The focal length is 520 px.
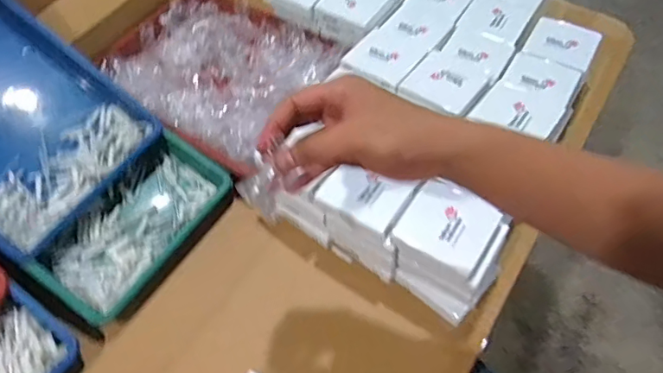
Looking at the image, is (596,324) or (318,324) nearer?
(318,324)

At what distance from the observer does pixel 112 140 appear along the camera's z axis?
0.652 metres

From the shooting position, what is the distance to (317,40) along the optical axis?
768 mm

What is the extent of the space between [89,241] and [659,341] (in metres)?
1.313

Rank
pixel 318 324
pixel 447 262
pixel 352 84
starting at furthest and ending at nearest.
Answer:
pixel 318 324 > pixel 447 262 > pixel 352 84

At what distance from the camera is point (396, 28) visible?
740 millimetres

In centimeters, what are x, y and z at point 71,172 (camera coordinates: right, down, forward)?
(-32.3, -1.8, 62.2)

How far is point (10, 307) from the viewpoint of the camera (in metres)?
0.553

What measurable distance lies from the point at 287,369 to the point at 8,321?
311mm

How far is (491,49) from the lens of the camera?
0.713 metres

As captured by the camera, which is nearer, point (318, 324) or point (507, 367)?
point (318, 324)

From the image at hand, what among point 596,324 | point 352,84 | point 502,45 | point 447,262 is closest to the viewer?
point 352,84

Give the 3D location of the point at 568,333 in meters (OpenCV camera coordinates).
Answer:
(0.588, 0.368, 1.360)

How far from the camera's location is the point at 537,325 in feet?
4.489

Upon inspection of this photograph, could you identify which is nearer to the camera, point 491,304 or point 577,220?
point 577,220

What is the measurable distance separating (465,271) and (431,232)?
0.168 ft

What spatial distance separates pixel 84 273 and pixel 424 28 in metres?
0.552

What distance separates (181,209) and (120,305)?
0.463 ft

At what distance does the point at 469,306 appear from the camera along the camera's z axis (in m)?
0.573

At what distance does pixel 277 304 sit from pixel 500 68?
0.415 metres

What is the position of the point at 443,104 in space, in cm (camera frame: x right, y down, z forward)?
(13.5, -9.9, 64.3)

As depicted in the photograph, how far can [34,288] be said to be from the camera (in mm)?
552

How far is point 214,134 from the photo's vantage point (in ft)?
2.295
